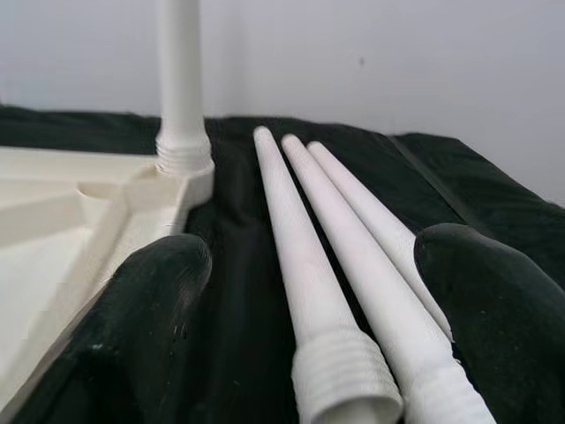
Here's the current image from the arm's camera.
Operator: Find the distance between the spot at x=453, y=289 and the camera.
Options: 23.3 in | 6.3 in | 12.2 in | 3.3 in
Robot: 3.3 in
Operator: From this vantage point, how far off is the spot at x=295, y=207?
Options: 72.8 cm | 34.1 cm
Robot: 34.1 cm
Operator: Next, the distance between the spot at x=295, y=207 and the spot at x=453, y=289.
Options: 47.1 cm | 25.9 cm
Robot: 25.9 cm
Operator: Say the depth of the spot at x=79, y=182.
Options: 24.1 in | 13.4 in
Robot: 13.4 in
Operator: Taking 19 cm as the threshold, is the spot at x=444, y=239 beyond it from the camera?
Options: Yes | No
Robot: No
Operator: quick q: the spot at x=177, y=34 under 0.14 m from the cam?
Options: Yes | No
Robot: No
